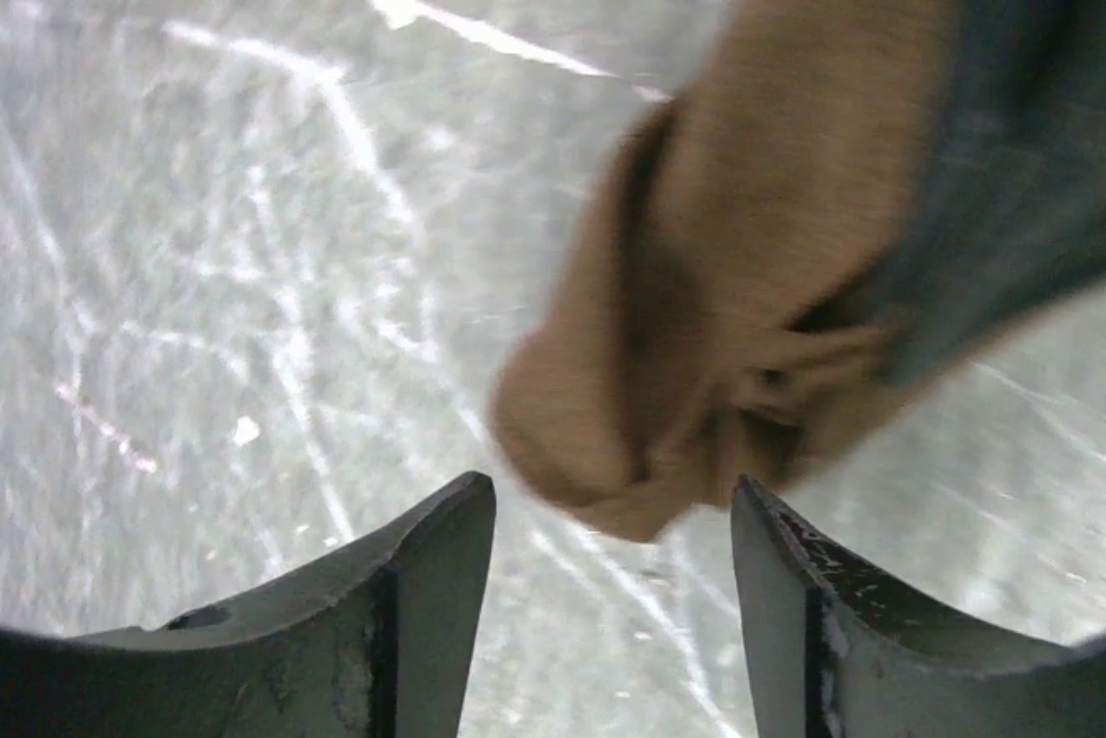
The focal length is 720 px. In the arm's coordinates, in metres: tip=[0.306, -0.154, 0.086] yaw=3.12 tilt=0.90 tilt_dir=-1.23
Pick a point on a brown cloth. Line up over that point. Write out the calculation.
Brown cloth: at (687, 375)
Spot straight below the gripper: (675, 464)
Error right in the picture ~ -0.003 m
Error up in the picture ~ 0.022 m
Picture right, in the arm's axes = (cos(yaw), sin(yaw)) = (cos(3.12), sin(3.12)) = (-1.000, 0.022)
Picture up, in the arm's axes = (-sin(yaw), cos(yaw)) = (-0.022, -1.000)
Move = error right * picture right + error up * picture up = -0.003 * (-1.000, 0.022) + 0.022 * (-0.022, -1.000) = (0.003, -0.022) m
New position = tip + move = (0.306, -0.154) + (0.003, -0.022) = (0.309, -0.176) m
Length of the move = sqrt(0.003**2 + (-0.022)**2) = 0.022 m
Lined up before the move (within 0.02 m)? 0.022 >= 0.02, so no
